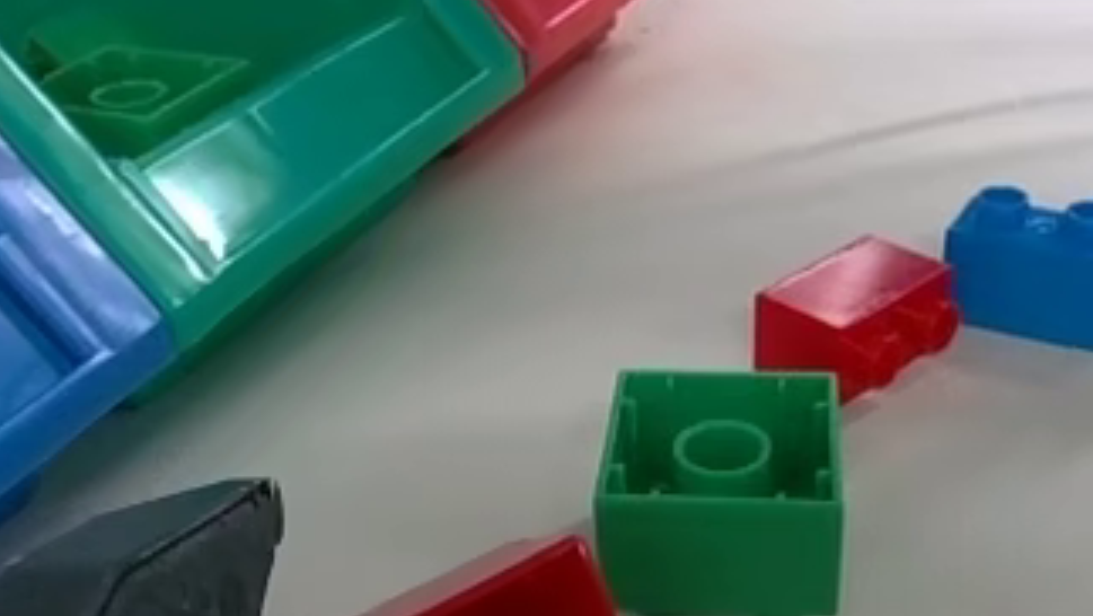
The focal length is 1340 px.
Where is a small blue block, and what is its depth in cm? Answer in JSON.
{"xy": [1040, 275], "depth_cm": 24.1}
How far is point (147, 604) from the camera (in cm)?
7.7
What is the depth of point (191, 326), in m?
0.21
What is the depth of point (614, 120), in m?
0.35
